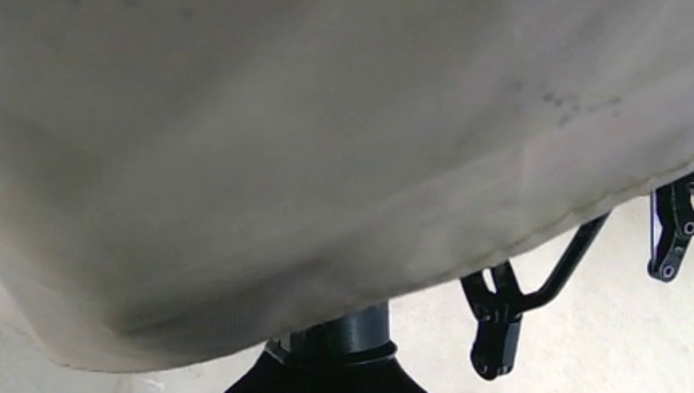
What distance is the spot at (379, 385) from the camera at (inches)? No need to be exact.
4 in, roughly.
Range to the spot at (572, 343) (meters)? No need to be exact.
Approximately 0.46 m.
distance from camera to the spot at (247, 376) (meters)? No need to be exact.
It's 0.11 m away.
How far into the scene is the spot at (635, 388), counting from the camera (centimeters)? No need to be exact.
About 48 cm.
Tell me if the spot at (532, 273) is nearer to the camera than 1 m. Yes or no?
yes
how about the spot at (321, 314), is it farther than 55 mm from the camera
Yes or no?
yes
